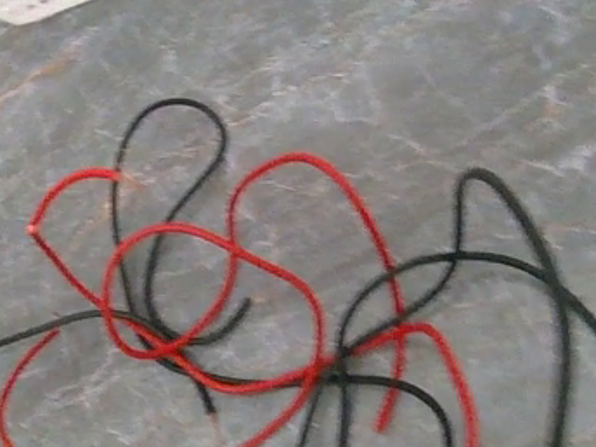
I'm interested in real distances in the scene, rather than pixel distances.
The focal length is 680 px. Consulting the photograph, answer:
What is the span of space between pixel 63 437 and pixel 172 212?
0.111m

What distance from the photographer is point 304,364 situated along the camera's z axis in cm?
26.7

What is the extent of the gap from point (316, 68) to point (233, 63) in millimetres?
43

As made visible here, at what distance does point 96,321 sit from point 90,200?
0.062 meters

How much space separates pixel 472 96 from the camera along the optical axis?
285 mm

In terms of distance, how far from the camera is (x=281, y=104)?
311 mm

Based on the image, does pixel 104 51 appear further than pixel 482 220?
Yes

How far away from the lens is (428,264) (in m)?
0.262

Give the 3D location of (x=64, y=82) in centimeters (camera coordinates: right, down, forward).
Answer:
(-12.6, -7.6, 35.7)

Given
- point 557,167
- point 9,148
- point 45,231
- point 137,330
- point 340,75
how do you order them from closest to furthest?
point 557,167 < point 137,330 < point 340,75 < point 45,231 < point 9,148

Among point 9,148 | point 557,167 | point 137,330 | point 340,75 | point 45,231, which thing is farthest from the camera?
point 9,148

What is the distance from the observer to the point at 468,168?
0.275 meters

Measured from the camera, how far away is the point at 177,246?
0.993 feet

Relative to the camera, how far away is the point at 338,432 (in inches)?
9.95

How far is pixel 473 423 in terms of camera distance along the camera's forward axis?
0.242 metres

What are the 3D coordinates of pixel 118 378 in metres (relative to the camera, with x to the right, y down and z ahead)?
(-0.079, 0.068, 0.289)

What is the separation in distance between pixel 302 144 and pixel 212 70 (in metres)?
0.066

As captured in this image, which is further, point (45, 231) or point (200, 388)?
point (45, 231)

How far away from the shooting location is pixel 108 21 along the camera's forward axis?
0.362 meters

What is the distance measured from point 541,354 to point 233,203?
0.128 m

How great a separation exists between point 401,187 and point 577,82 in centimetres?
7.7

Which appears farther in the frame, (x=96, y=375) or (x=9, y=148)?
(x=9, y=148)

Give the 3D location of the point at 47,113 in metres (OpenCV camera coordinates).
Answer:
(-0.134, -0.059, 0.354)
